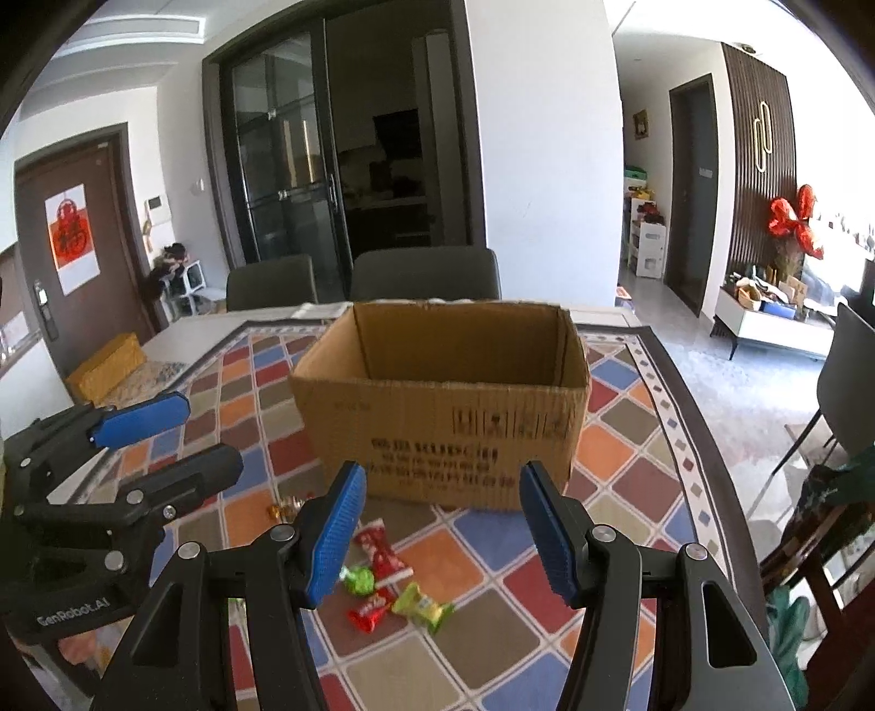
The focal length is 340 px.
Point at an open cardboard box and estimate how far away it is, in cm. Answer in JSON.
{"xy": [443, 421], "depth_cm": 24.1}
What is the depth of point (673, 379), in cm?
43.8
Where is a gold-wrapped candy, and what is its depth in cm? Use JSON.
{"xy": [284, 506], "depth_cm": 30.2}
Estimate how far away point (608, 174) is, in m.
1.084
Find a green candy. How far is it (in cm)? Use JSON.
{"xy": [358, 580], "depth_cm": 23.2}
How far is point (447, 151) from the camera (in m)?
1.327
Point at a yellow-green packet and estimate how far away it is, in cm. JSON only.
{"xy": [421, 602], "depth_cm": 22.1}
